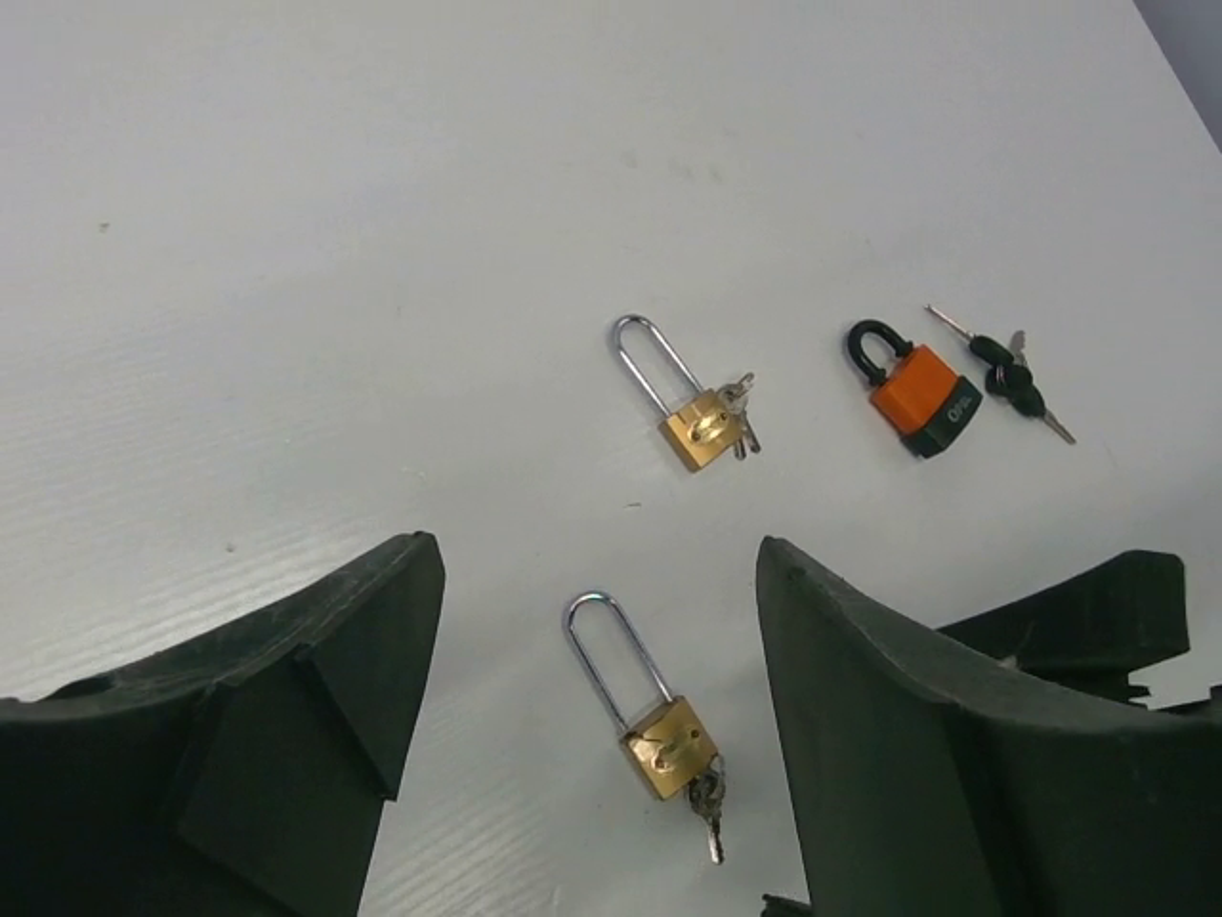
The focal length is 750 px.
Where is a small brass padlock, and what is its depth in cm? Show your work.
Position in the image: (669, 746)
Edges: (607, 708), (660, 674)
Size in the image = √((660 - 607)² + (708 - 674)²) = 63 px
Real size ≈ 2.5 cm
Depth = focal length × real size / size in the image = 750 × 2.5 / 63 = 29.8 cm
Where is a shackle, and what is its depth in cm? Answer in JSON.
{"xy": [587, 597], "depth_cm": 29.3}
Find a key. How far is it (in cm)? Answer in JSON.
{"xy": [707, 791], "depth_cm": 28.8}
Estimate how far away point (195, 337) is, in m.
0.267
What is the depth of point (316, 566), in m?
0.262
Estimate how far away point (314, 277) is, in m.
0.288
